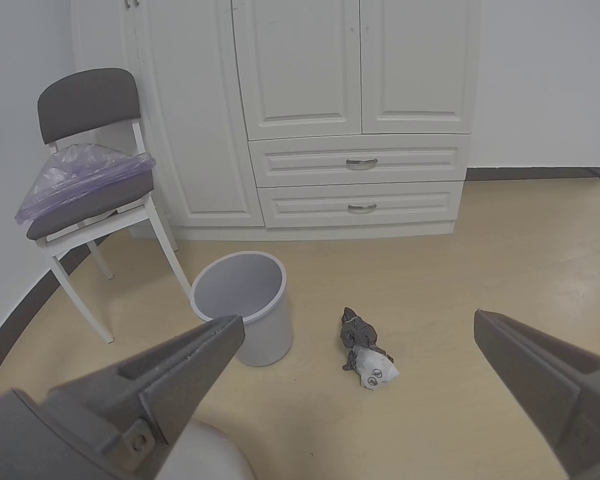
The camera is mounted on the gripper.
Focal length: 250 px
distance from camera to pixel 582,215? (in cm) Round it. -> It's 83 centimeters away.
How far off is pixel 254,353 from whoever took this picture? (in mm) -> About 604 millimeters from the camera.
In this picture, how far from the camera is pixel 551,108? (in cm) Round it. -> I'd estimate 90 centimeters.
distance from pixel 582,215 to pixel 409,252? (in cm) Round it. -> About 110 centimeters, straight-line.
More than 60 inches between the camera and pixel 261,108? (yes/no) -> No.
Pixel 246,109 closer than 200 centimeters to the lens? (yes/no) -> Yes.
